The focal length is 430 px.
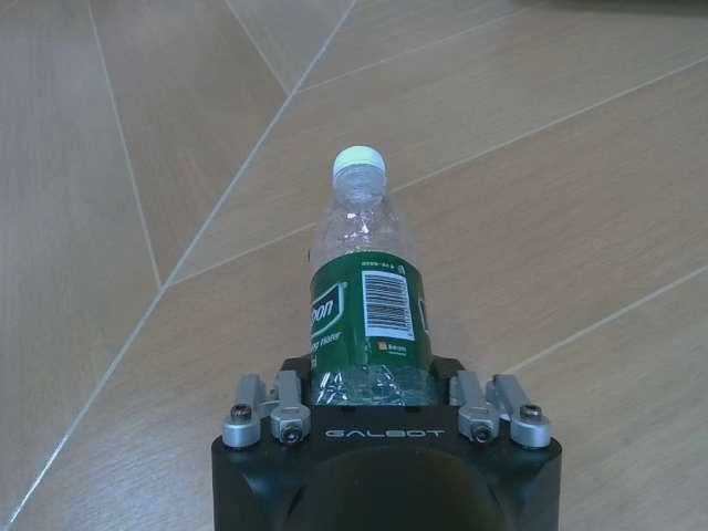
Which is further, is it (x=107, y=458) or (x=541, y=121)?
(x=541, y=121)

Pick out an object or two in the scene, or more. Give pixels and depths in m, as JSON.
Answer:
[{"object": "green bottle", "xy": [367, 311], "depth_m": 0.156}]

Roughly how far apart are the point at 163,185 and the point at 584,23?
392mm

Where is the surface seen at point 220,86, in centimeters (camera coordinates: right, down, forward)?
(-11.6, -16.3, 38.6)

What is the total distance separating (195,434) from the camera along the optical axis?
22.3 centimetres

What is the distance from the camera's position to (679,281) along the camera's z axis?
245mm

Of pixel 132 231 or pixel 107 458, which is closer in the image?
pixel 107 458

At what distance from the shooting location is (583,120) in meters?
0.322

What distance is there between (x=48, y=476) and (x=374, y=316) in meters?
0.195

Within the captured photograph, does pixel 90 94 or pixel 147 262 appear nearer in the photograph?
pixel 147 262

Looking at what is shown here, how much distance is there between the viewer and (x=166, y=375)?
241 mm

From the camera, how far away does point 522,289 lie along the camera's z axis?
251 mm

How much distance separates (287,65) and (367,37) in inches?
3.28

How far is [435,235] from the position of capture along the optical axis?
0.912 ft

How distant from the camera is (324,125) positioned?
346 millimetres

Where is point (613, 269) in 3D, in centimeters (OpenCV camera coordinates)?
(15.5, 0.1, 25.3)

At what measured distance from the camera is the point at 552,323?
23.8 centimetres
